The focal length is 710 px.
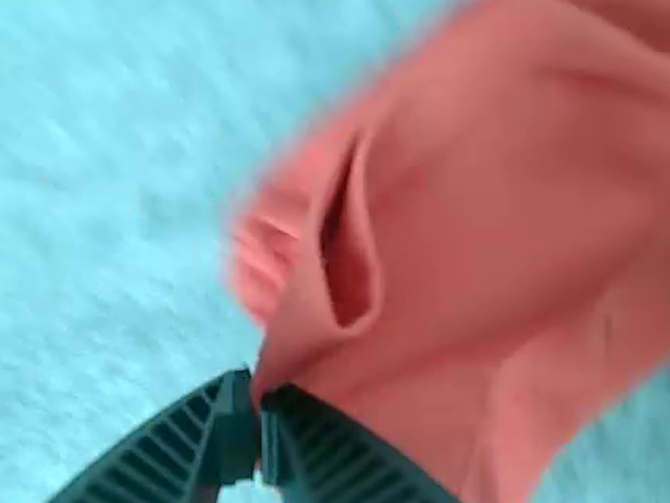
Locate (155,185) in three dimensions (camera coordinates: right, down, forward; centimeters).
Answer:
(-7.1, -2.6, 27.7)

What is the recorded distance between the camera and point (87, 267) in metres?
0.281

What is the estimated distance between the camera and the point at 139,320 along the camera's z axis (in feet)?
0.912

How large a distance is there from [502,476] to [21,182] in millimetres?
214

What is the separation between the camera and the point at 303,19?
0.876 ft

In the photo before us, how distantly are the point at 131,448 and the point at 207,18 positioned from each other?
0.207 metres

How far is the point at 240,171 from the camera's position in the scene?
0.271 m

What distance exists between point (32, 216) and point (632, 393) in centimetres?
23.6

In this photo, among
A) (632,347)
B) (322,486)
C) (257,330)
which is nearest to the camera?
(322,486)

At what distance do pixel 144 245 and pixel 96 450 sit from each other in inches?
3.35

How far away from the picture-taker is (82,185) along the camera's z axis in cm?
28.1

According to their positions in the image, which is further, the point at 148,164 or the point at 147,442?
the point at 148,164

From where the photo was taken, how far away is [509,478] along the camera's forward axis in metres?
0.228

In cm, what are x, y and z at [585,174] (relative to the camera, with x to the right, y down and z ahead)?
(7.4, -2.3, 21.8)

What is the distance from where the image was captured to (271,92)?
269 millimetres

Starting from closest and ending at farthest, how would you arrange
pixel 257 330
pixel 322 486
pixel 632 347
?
pixel 322 486 < pixel 632 347 < pixel 257 330

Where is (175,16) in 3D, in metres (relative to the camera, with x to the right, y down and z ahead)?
(-0.062, -0.091, 0.275)

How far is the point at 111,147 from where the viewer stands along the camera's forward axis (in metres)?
0.280

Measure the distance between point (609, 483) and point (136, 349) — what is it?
0.181m

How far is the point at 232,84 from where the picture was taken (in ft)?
0.891

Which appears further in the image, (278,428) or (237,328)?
(237,328)
